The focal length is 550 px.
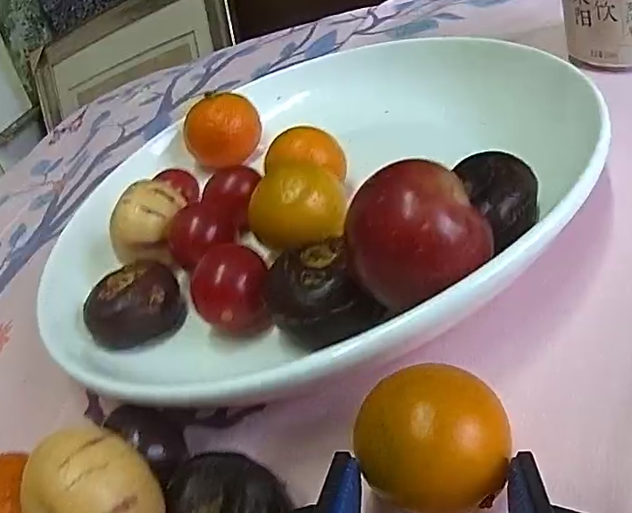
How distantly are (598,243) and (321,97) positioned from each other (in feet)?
0.660

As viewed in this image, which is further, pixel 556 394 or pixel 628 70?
pixel 628 70

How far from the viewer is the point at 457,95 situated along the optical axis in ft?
0.909

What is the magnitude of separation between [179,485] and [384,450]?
0.061 m

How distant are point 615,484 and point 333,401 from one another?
8.8cm

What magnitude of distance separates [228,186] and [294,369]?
0.128 m

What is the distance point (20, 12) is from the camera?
1338mm

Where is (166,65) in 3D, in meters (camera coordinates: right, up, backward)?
(-0.365, 0.449, -1.210)

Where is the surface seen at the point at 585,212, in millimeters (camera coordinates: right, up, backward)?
(101, 19, -191)

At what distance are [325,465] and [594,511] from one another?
7.6cm

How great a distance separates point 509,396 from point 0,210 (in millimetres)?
510

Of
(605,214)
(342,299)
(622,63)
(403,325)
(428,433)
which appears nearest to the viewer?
(428,433)

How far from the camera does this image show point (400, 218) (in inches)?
5.49

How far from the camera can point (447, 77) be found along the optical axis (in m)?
0.287

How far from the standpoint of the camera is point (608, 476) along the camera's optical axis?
113 mm

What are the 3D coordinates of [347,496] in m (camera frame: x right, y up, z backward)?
(0.005, -0.047, -0.100)

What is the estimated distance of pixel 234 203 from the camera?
0.237m

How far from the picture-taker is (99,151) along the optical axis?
461 mm

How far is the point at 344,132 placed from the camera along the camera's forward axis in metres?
0.303

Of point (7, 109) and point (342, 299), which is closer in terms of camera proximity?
point (342, 299)

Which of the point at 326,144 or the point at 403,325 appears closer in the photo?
the point at 403,325

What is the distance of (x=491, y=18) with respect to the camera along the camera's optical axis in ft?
1.296

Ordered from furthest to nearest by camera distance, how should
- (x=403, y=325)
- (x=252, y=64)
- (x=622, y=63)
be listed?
(x=252, y=64) → (x=622, y=63) → (x=403, y=325)
